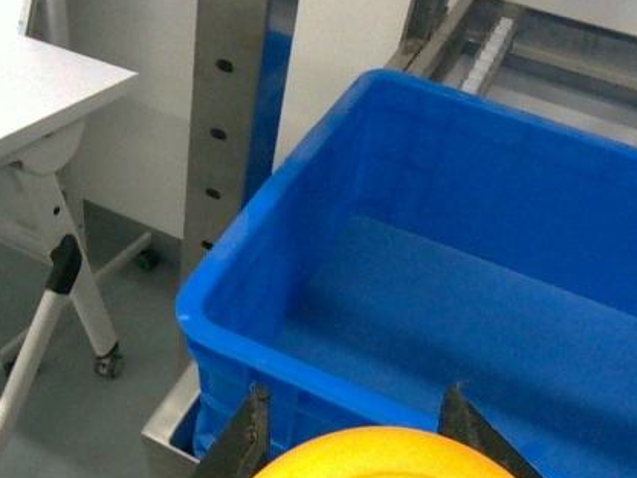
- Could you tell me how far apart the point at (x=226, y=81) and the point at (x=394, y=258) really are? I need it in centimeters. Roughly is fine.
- 26 cm
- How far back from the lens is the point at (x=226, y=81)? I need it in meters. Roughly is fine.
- 0.39 m
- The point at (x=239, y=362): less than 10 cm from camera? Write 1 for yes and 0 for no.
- 0
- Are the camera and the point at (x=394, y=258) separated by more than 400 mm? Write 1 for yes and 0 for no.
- 1
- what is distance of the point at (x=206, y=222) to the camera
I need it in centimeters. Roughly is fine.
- 47 cm
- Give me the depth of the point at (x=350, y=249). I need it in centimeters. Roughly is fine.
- 58 cm
